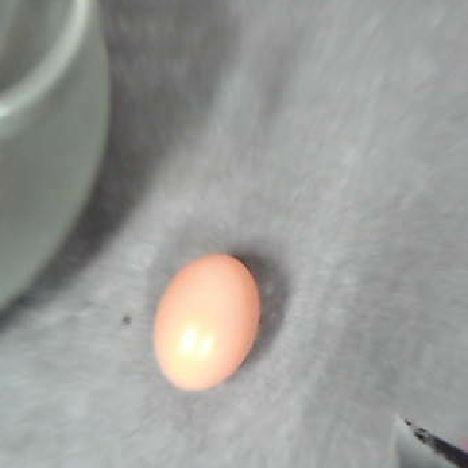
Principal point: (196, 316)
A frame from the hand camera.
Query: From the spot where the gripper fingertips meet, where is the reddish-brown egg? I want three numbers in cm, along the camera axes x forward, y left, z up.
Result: (11.9, -0.3, 2.7)
